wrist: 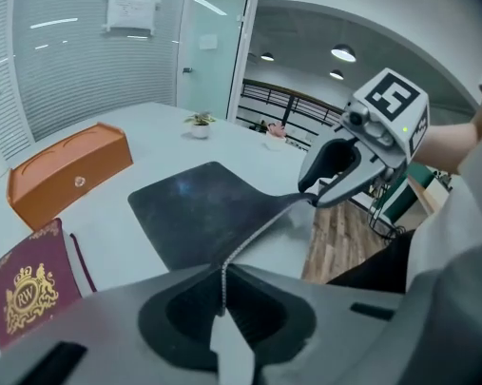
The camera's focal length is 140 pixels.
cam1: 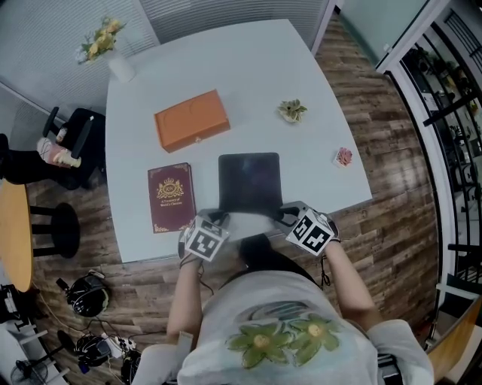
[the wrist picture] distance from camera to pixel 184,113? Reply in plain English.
The camera is 60 cm from pixel 184,113.

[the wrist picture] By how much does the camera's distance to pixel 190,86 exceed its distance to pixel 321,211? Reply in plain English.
32 cm farther.

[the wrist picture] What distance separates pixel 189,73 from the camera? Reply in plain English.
173 cm or so.

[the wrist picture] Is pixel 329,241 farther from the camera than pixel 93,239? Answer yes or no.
Yes.

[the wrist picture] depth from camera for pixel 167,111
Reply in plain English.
The camera is 61 cm from pixel 167,111.

